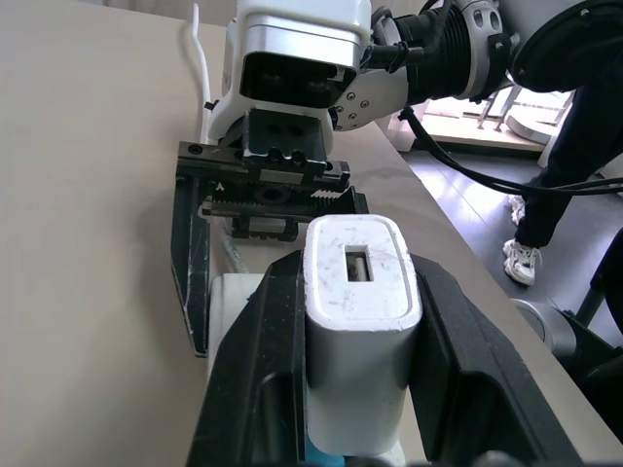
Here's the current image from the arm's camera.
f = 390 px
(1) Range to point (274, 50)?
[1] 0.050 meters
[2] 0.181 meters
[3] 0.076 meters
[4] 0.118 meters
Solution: [4]
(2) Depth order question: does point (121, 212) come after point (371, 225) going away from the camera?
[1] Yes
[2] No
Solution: [1]
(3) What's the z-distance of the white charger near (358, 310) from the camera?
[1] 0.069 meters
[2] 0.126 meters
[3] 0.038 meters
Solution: [1]
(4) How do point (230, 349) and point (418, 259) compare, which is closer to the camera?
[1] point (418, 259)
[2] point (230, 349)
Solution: [2]
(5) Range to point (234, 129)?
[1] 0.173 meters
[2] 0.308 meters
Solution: [1]
